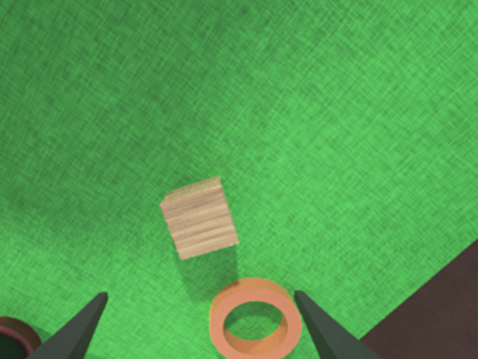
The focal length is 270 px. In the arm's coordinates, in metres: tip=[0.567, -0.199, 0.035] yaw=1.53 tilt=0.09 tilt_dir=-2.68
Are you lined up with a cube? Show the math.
Cube: at (199, 218)
Where the gripper would land: (205, 215)
Gap right in the picture: about -0.006 m
Gap up in the picture: about -0.002 m
Picture right, in the arm's axes = (cos(yaw), sin(yaw)) = (cos(1.53), sin(1.53)) = (0.041, 0.999)
Picture up, in the arm's axes = (-sin(yaw), cos(yaw)) = (-0.999, 0.041)
Move = gap right * picture right + gap up * picture up = -0.006 * (0.041, 0.999) + (-0.002) * (-0.999, 0.041) = (0.002, -0.006) m
Goal = tip + move = (0.567, -0.199) + (0.002, -0.006) = (0.569, -0.205) m
Length of the move = sqrt(0.002^2 + (-0.006)^2) = 0.006 m
Lined up (within 0.02 m)? 0.006 < 0.02, so yes
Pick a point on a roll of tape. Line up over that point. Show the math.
Roll of tape: at (264, 346)
Where the gripper would land: (205, 215)
Gap right in the picture: about 0.073 m
Gap up in the picture: about -0.183 m
Picture right, in the arm's axes = (cos(yaw), sin(yaw)) = (cos(1.53), sin(1.53)) = (0.041, 0.999)
Picture up, in the arm's axes = (-sin(yaw), cos(yaw)) = (-0.999, 0.041)
Move = gap right * picture right + gap up * picture up = 0.073 * (0.041, 0.999) + (-0.183) * (-0.999, 0.041) = (0.186, 0.065) m
Goal = tip + move = (0.567, -0.199) + (0.186, 0.065) = (0.753, -0.134) m
Length of the move = sqrt(0.186^2 + 0.065^2) = 0.197 m
Lined up before moving (within 0.02 m)? 0.197 >= 0.02, so no
